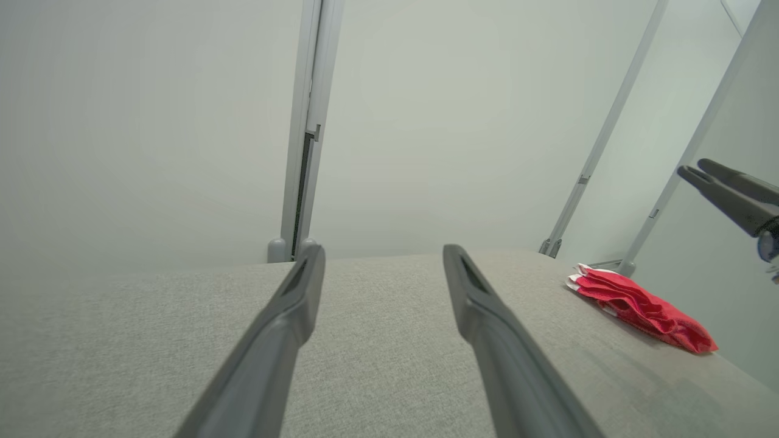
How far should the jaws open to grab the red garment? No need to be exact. about 0.05 m
